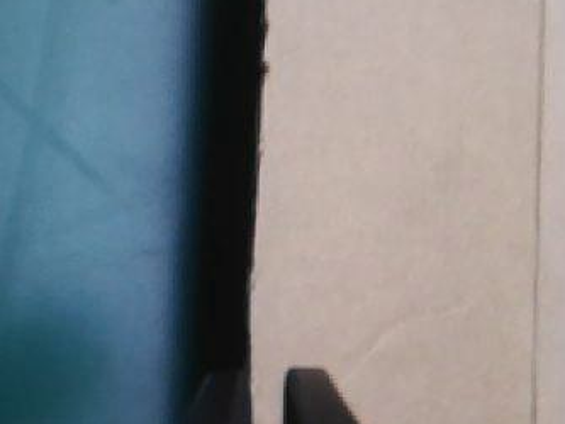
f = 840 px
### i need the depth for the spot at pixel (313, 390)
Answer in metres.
0.108 metres

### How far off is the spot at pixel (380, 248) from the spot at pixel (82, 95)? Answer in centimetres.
8.4 centimetres

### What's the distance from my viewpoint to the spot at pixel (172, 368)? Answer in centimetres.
19.2 centimetres

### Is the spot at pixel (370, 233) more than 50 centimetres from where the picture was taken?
No

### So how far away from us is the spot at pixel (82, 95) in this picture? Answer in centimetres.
18.4 centimetres

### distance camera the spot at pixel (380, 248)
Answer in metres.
0.215 metres

